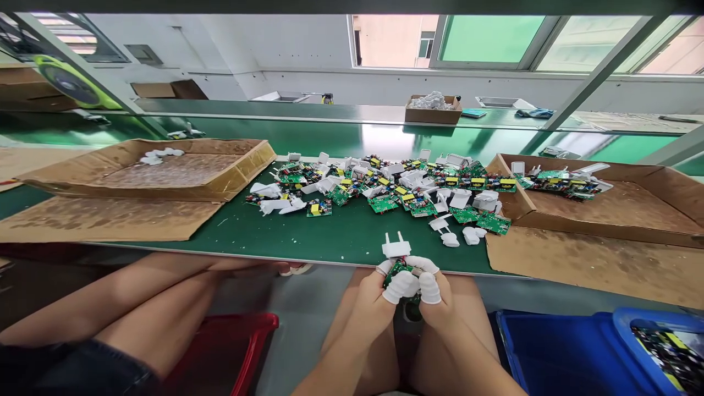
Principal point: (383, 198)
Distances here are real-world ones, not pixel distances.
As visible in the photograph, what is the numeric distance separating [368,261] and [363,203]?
0.530ft

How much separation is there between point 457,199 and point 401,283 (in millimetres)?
251

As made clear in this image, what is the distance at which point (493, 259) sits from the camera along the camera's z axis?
11.17 inches

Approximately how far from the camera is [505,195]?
361 mm

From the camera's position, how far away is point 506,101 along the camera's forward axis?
123.7 cm

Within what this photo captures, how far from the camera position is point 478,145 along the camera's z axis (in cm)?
256.9

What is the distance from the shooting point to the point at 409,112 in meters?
0.80

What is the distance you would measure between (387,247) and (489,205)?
258 millimetres

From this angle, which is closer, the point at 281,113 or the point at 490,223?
the point at 490,223

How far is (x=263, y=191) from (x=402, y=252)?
12.59 inches

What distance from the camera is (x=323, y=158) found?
0.48 metres

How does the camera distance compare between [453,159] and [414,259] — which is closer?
[414,259]

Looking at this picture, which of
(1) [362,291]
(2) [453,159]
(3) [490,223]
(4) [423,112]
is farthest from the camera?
(4) [423,112]

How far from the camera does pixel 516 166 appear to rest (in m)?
0.42

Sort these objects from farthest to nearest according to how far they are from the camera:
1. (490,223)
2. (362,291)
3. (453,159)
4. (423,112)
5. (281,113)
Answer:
(281,113) → (423,112) → (453,159) → (490,223) → (362,291)

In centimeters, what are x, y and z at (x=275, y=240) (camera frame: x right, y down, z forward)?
(-19.7, 10.2, 31.6)

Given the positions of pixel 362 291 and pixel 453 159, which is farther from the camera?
pixel 453 159

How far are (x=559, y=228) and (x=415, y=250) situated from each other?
11.07 inches

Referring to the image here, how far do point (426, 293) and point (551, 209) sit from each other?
0.39m

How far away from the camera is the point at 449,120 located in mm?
803

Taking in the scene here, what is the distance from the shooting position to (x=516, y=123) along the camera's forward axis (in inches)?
34.76

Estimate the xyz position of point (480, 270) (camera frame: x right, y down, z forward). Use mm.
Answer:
(155, 151, 273)

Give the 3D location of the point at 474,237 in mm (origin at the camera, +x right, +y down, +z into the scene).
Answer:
(160, 91, 300)
